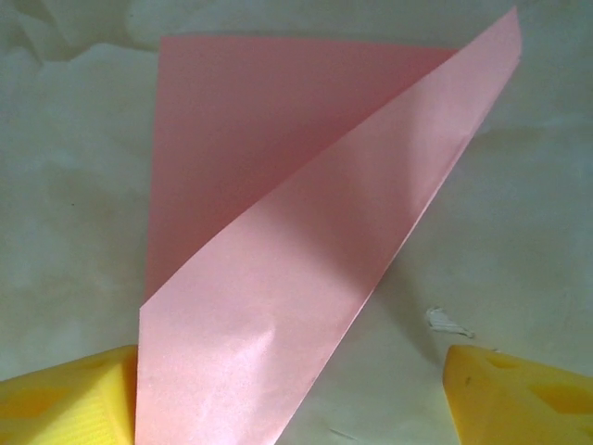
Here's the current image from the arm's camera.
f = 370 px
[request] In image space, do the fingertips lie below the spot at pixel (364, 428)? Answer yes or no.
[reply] No
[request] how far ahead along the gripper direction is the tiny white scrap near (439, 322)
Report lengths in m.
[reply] 0.005 m
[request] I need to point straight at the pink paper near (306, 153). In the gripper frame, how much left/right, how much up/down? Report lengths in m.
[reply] 0.002 m to the right; 0.049 m up
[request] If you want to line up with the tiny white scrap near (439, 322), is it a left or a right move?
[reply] Right
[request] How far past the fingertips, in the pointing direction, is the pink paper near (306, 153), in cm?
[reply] 2.4 cm
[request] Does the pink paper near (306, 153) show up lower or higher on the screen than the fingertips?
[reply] Higher
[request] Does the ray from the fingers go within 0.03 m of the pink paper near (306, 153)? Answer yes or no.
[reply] No
